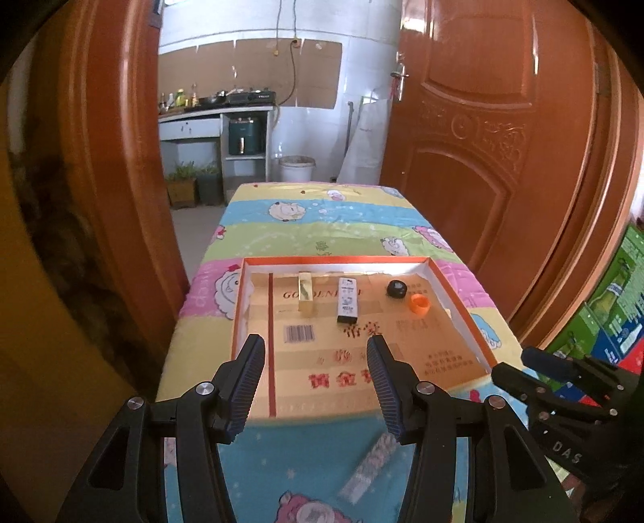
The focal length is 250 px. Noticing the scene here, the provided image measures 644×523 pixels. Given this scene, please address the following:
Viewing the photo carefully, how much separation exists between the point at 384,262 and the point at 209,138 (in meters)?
1.854

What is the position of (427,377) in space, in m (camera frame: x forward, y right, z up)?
(0.239, 0.122, -0.113)

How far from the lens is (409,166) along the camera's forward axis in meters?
0.908

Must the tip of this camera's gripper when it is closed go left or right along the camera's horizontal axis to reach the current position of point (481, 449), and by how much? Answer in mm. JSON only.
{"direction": "right", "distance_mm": 52}

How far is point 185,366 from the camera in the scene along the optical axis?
23.7cm

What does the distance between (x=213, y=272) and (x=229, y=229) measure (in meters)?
0.141

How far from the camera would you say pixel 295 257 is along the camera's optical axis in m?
0.355

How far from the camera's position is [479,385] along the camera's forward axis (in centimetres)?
23.4

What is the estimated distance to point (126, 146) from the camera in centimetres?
15.9

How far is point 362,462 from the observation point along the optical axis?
0.540ft

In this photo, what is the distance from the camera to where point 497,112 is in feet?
1.495

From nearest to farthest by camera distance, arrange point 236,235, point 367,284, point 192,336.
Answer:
point 192,336, point 367,284, point 236,235

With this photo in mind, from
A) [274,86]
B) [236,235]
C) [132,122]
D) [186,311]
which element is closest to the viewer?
[132,122]

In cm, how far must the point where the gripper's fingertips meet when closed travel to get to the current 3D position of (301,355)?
14.2

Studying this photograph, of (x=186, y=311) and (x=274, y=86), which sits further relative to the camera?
(x=274, y=86)

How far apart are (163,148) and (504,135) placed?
1.994 metres

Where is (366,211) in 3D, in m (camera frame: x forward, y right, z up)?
(0.580, 0.120, 0.153)

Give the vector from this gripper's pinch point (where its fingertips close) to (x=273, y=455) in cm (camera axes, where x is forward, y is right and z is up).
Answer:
(4.7, -3.9, -12.7)

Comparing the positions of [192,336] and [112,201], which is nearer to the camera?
[112,201]

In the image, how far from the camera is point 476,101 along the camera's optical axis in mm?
507

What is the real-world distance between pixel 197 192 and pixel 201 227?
39.3 centimetres

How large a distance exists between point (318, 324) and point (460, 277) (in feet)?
0.941

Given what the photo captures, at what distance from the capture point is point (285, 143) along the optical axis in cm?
191.9

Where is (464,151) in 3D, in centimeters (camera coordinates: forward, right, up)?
(62.7, 47.6, 40.2)

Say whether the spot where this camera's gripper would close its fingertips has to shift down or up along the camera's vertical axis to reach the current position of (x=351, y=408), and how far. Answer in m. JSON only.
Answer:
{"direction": "down", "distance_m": 0.087}

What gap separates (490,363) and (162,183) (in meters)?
0.459

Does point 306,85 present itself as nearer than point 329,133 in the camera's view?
Yes
